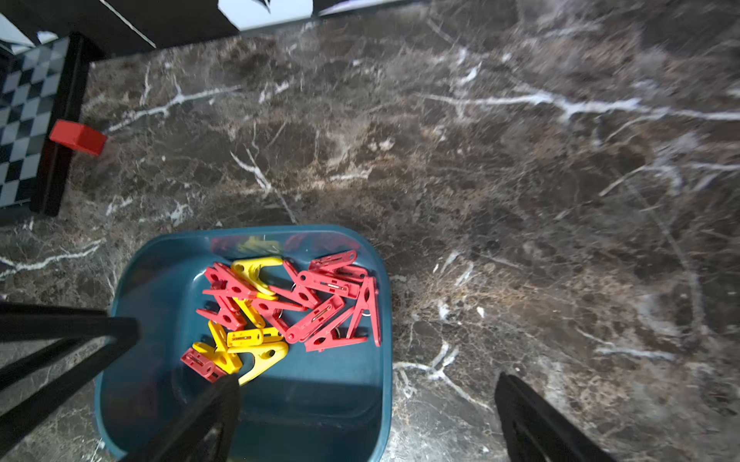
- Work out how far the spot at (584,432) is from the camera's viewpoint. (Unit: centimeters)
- 19.0 centimeters
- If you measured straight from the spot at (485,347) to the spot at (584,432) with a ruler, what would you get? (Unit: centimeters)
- 8.2 centimeters
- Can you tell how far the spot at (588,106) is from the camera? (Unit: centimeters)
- 23.8 centimeters
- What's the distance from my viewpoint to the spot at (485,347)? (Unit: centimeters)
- 21.6 centimeters
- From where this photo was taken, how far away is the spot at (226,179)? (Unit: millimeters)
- 314 millimeters
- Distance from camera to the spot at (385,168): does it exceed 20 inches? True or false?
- False
